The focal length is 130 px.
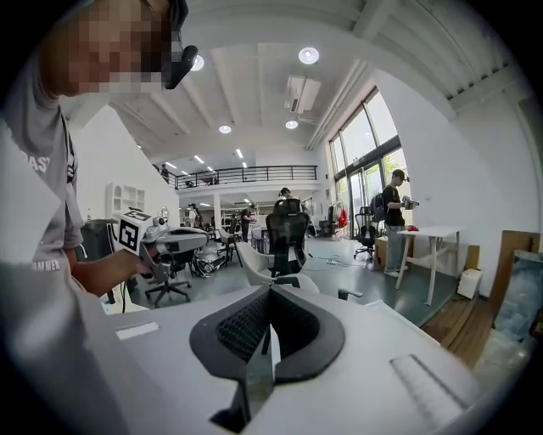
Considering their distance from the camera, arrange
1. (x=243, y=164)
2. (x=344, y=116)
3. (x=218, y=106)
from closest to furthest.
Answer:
(x=344, y=116), (x=218, y=106), (x=243, y=164)

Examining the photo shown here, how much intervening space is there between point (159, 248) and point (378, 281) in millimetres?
2368

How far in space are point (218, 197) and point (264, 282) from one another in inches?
238.66

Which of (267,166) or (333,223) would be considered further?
(267,166)

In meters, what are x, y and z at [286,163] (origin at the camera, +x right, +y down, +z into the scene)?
(0.786, -2.931, 6.248)

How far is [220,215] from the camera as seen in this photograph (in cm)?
609.5

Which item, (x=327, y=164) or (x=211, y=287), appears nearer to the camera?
(x=211, y=287)

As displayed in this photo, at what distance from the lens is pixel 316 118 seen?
469.2 centimetres

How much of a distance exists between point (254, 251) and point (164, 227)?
0.82 m

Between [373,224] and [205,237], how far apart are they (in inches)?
125.61

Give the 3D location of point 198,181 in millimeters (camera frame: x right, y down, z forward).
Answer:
(-3880, -2117, 6245)

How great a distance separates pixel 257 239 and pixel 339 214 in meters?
3.19

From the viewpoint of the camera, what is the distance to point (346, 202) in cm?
459.0

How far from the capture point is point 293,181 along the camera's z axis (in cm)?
606.2

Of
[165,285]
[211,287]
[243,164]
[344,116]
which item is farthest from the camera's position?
[243,164]

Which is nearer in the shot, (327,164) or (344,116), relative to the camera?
(344,116)

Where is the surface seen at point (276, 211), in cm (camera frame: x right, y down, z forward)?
(5.3, -9.0, 132.9)

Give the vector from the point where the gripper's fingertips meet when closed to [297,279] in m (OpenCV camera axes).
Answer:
(0.151, 0.271, 0.553)

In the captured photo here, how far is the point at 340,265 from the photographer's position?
90.08 inches

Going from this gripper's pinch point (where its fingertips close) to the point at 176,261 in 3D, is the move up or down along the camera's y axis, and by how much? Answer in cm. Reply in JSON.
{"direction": "down", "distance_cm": 4.5}

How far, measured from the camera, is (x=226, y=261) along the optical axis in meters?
2.60

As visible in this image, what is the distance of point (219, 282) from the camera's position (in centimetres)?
187.6

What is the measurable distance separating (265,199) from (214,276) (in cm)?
523.6

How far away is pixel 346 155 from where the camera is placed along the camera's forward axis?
4.26 m

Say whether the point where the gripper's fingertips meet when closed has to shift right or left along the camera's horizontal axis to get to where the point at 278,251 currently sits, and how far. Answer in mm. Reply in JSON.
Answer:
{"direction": "right", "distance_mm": 92}

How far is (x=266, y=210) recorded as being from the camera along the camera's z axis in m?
7.06

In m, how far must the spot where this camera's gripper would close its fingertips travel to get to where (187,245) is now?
0.21
